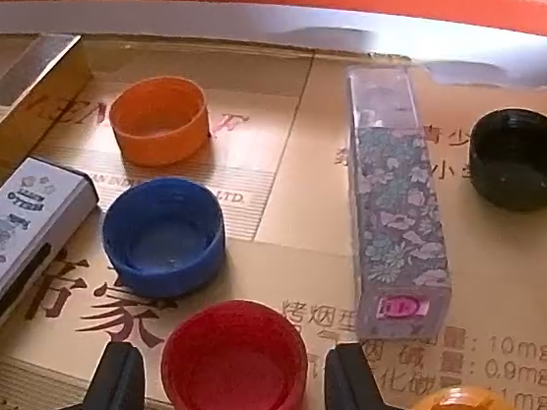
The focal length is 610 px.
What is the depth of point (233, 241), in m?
0.16
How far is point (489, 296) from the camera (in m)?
0.14
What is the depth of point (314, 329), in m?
0.14
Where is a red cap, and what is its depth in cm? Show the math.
Pixel: (236, 385)
Endpoints: (160, 364), (307, 380)
Span in pixels = sqrt((307 - 160)**2 + (380 - 364)**2) = 148 px
Physical span ~ 3.1 cm
Depth = focal length * physical span / span in pixels = 610 * 3.1 / 148 = 12.8 cm
